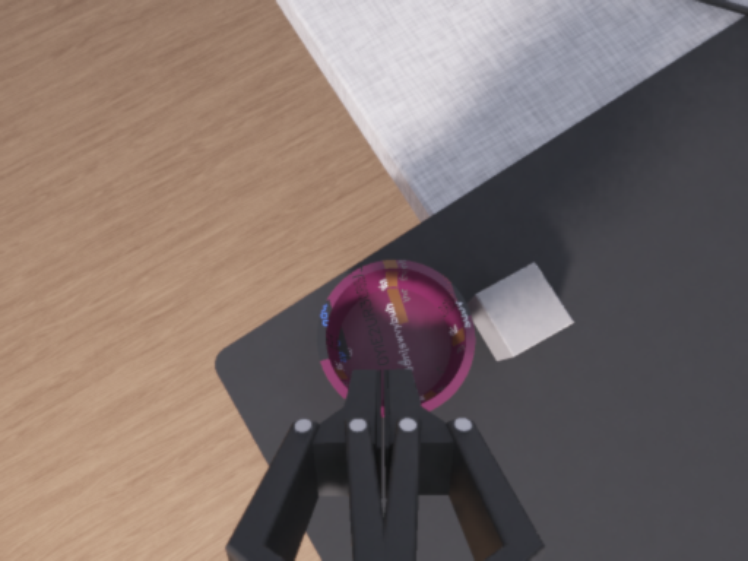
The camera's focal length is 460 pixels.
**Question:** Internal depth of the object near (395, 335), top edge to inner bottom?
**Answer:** 3.3cm

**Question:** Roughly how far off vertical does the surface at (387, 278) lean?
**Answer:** 3°

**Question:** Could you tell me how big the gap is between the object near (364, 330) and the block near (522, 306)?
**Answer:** 0.7cm

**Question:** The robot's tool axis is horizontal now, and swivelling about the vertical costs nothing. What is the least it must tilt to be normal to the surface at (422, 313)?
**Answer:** 90°

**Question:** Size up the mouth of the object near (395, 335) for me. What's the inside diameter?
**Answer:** 6.0cm

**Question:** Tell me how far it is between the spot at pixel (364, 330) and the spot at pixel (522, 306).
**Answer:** 7.7cm

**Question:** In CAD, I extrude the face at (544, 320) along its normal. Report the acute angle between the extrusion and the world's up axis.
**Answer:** 0°

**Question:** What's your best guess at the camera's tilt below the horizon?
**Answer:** 76°

